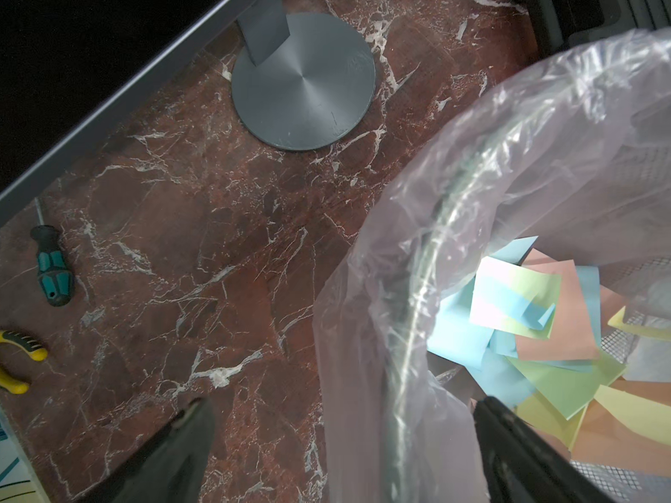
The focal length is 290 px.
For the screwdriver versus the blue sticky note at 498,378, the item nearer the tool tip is the blue sticky note.
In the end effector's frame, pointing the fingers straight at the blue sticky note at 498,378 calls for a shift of 130 mm right and 113 mm down.
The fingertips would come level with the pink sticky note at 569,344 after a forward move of 97 mm.
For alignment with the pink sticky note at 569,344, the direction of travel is right.
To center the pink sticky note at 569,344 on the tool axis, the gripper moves 168 mm right and 69 mm down.
